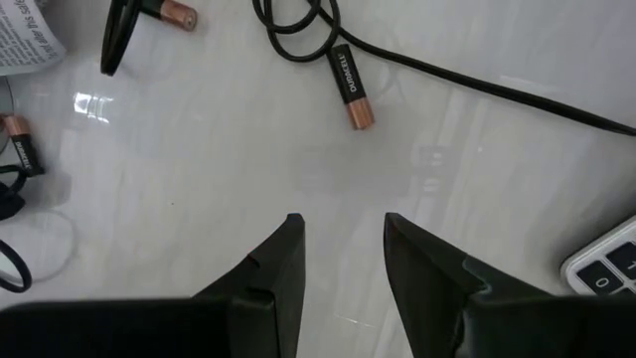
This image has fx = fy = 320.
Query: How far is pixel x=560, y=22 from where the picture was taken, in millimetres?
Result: Close to 175 millimetres.
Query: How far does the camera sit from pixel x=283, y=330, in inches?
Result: That's 3 inches.
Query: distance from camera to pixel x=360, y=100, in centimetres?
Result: The depth is 19 centimetres.
